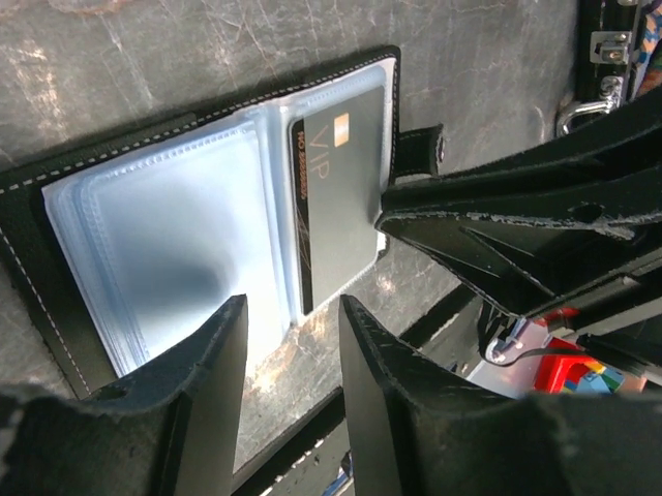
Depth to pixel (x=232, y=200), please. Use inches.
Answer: 5.6 in.
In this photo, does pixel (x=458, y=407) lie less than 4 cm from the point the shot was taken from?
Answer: No.
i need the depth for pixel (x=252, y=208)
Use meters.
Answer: 0.151 m.
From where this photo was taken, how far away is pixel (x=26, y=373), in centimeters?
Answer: 11.6 cm.
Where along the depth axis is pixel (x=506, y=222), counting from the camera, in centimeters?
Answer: 18.0 cm.
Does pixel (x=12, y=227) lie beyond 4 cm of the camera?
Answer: Yes.
